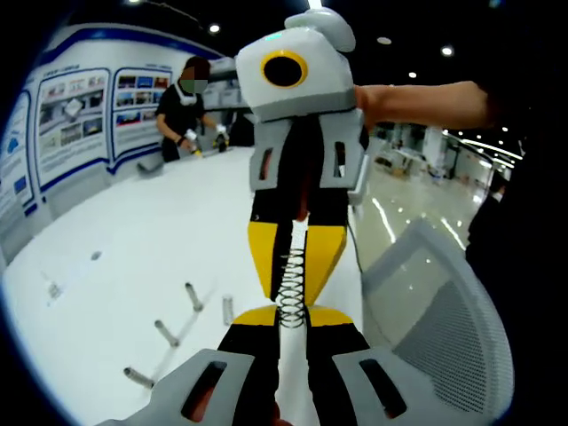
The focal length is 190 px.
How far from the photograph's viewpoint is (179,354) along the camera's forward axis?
6.74 inches

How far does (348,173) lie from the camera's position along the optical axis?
0.334 feet

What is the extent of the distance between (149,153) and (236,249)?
94.84 inches

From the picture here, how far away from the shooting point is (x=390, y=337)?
0.718ft

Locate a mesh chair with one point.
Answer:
(444, 329)

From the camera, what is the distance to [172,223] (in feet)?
1.474

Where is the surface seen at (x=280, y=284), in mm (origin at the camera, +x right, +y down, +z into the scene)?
(-4, 40, 109)

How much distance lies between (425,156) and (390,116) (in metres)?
6.482

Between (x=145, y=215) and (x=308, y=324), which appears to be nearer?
(x=308, y=324)

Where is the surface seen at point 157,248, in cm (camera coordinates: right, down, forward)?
(-29.4, 7.1, 35.2)

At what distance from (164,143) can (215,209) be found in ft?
3.666

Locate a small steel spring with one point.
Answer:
[292, 287]

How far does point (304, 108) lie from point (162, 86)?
2.791 metres

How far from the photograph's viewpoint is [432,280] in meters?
0.211

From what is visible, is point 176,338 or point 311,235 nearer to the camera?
point 311,235

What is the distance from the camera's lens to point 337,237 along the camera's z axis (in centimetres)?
9.4

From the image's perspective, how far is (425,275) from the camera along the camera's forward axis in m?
0.226

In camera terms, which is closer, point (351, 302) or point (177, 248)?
point (351, 302)

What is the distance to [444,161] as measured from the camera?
434.4cm

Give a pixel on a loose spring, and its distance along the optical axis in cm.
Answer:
(228, 309), 25.3 cm
